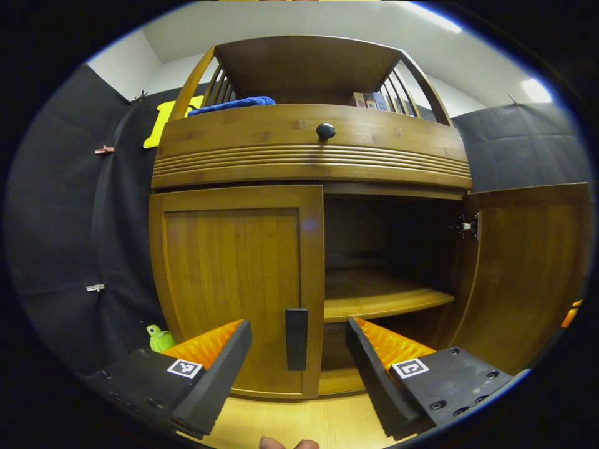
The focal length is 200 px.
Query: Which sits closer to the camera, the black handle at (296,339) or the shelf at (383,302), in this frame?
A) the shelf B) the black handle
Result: B) the black handle
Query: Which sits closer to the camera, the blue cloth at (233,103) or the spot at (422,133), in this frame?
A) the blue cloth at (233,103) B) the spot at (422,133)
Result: B) the spot at (422,133)
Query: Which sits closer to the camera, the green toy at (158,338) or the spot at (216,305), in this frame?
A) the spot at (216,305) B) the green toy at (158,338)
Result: A) the spot at (216,305)
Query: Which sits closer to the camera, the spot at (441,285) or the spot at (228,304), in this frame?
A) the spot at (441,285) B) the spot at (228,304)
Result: B) the spot at (228,304)
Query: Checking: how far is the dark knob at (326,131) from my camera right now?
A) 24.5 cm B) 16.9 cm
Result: A) 24.5 cm
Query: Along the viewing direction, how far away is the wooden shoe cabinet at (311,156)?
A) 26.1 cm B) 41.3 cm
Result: A) 26.1 cm
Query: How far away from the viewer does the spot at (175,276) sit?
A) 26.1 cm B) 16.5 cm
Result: A) 26.1 cm
